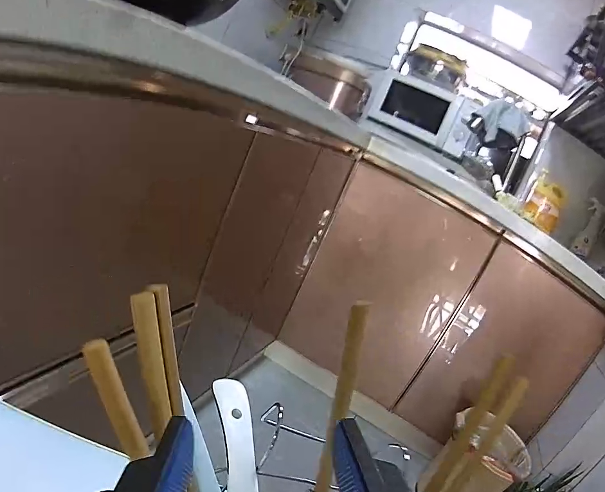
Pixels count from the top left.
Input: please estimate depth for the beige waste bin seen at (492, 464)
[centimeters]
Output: 81
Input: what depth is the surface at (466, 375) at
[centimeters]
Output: 105
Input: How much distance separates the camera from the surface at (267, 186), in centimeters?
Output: 68
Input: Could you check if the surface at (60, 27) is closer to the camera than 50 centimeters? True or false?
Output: True
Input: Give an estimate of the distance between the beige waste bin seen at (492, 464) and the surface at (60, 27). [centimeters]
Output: 112
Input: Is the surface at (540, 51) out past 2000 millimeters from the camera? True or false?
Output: False
